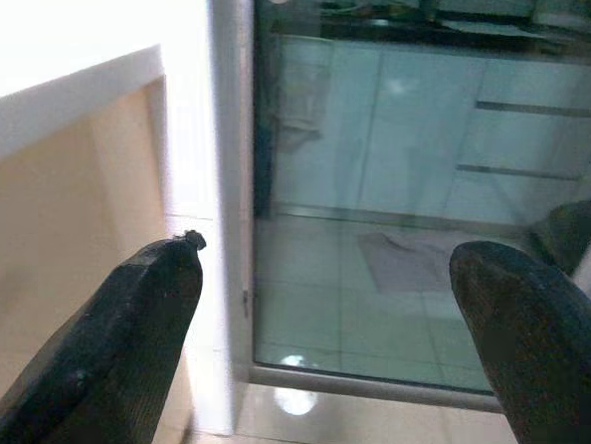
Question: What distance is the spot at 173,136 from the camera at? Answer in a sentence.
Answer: The spot at 173,136 sits 47.2 cm from the camera.

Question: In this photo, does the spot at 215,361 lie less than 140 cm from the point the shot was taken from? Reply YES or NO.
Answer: YES.

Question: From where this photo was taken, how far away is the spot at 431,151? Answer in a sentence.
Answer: Along the camera's viewing axis, the spot at 431,151 is 85.6 cm out.

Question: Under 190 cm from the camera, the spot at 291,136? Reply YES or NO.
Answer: YES.

